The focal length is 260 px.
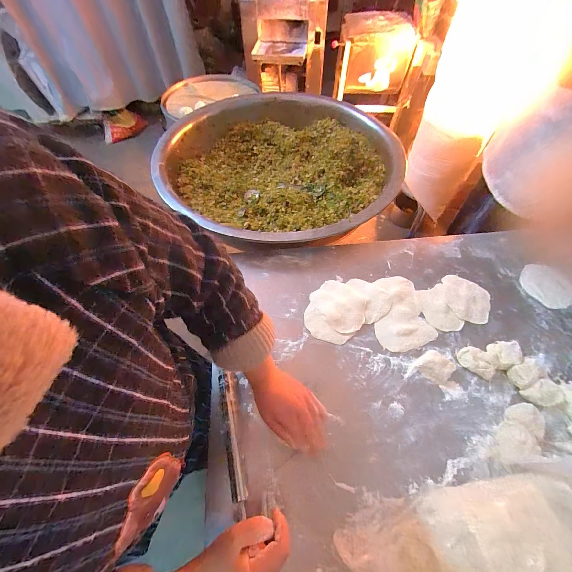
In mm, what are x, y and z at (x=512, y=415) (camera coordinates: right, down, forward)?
(396, 226, 447)

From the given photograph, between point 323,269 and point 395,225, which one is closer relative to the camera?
point 323,269

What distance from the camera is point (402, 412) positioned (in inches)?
17.81

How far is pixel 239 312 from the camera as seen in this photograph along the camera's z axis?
0.364 m

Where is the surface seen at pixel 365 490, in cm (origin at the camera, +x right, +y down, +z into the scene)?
(12.2, 31.5, 39.4)

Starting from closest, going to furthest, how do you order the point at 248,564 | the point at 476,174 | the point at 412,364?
1. the point at 248,564
2. the point at 412,364
3. the point at 476,174

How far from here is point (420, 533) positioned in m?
0.350

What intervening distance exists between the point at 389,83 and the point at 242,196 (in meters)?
1.868

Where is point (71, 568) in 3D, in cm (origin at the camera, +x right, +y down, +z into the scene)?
(-12.8, 16.9, 15.3)

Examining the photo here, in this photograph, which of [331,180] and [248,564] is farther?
[331,180]

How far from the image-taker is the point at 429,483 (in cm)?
39.9

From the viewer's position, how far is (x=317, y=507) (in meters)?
0.386

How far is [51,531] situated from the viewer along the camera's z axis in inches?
5.27

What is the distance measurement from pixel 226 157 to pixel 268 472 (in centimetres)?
97.3

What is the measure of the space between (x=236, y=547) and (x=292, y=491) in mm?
126

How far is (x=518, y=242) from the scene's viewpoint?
26.38 inches

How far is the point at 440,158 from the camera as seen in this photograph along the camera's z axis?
134.7cm

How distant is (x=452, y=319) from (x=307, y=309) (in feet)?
1.011

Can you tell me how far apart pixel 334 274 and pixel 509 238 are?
494 millimetres

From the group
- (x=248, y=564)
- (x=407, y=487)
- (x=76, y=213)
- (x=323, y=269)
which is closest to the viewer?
(x=76, y=213)

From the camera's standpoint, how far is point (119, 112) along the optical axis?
2.157 meters

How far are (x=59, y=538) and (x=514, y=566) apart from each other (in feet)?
1.477

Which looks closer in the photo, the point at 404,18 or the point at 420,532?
the point at 420,532
